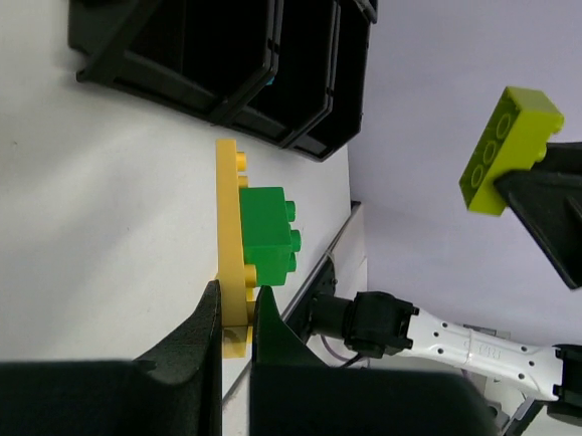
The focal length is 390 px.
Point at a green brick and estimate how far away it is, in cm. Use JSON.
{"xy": [266, 236], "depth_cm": 15.0}
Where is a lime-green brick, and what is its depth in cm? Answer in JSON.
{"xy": [511, 150], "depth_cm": 19.4}
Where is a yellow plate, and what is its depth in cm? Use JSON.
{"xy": [230, 215], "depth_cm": 15.0}
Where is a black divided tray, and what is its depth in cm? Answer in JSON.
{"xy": [230, 60], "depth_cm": 29.7}
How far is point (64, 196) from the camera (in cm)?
24.1
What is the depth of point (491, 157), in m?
0.208
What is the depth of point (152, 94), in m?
0.256
